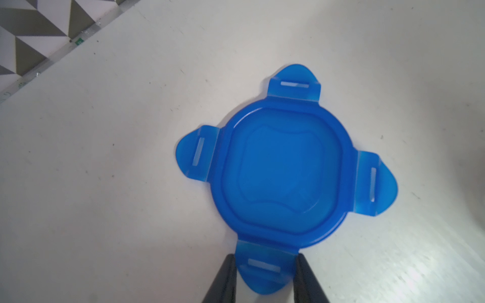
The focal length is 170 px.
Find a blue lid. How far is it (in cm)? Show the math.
Pixel: (282, 165)
Edge pixels: (234, 115), (325, 237)
Apparent span = √((325 − 234)² + (237 − 115)²) = 152 px
Physical span ≈ 8.6 cm
Distance from the camera = focal length × physical span ÷ apparent span = 170 × 8.6 ÷ 152 = 9.6 cm
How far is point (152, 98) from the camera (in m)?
0.13
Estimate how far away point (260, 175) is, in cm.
10.2
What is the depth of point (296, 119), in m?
0.11
